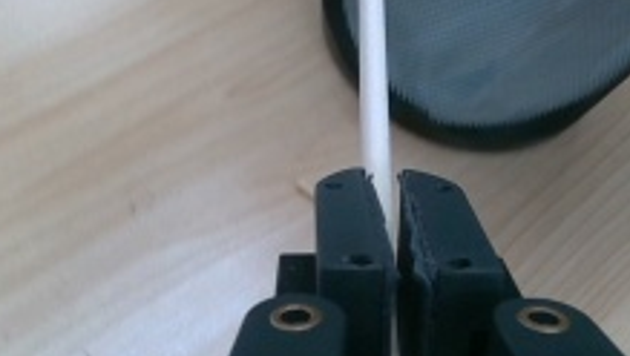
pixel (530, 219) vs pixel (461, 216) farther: pixel (530, 219)
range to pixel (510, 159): 37.5 centimeters
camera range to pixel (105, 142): 34.3 centimeters
